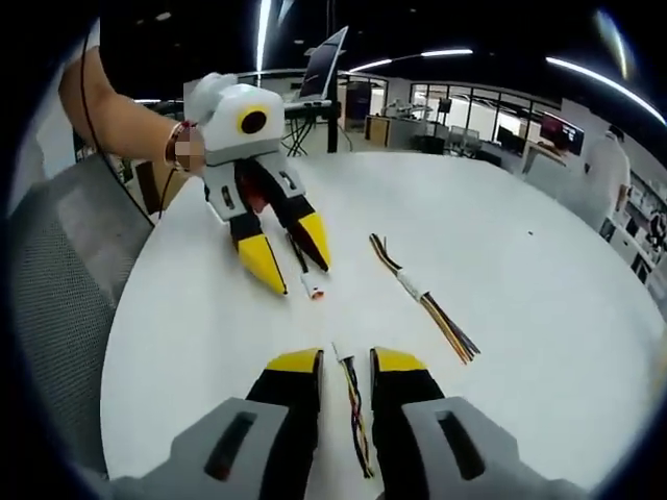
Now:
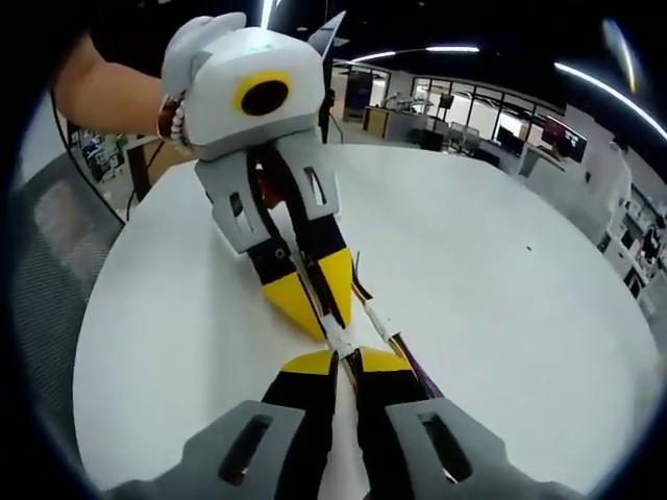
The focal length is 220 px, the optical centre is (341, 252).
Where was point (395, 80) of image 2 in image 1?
[393, 88]
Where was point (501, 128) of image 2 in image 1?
[501, 128]
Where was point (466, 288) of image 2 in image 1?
[475, 262]
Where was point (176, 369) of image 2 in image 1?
[228, 338]
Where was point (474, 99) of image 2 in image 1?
[472, 101]
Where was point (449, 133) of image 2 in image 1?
[450, 137]
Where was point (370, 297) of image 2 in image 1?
[399, 268]
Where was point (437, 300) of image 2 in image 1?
[451, 271]
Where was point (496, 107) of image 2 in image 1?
[494, 107]
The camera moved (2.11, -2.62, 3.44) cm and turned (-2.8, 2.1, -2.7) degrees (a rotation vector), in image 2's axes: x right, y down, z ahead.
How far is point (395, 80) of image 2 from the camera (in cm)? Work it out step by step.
Same point in image 1: (393, 88)
Lens distortion: too large to triangulate
Depth by eye ~ 475.6 cm
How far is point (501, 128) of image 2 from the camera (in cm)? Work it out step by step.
Same point in image 1: (501, 128)
Lens distortion: too large to triangulate
Depth by eye ~ 314.1 cm
